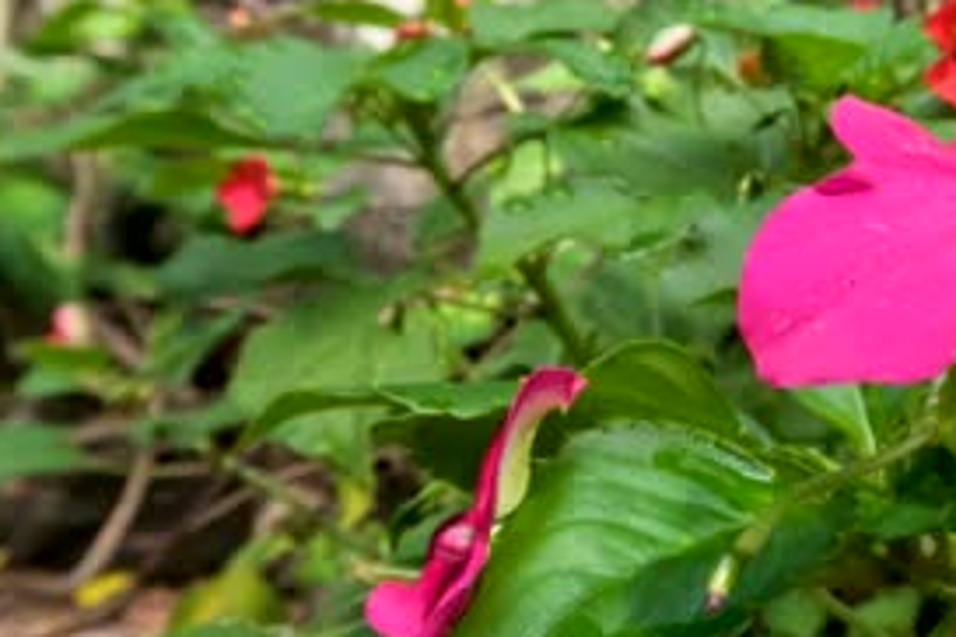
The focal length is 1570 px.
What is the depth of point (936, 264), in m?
0.118
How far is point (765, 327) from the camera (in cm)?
11.3
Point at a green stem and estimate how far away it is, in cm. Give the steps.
Position in the image: (478, 222)
Endpoints: (404, 117), (586, 355)
Span in the image = √((586 − 404)² + (355 − 117)²) = 300 px
Actual span ≈ 4.5 cm
Distance from the camera = focal length × actual span ÷ span in the image = 1570 × 4.5 ÷ 300 = 23.6 cm
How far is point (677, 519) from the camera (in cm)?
12.8
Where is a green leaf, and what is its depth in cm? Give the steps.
Position in the image: (386, 400)
Endpoints: (250, 425), (513, 393)
Span in the image = √((513 − 250)² + (425 − 393)²) = 265 px
Actual span ≈ 2.3 cm
Distance from the camera = focal length × actual span ÷ span in the image = 1570 × 2.3 ÷ 265 = 13.6 cm
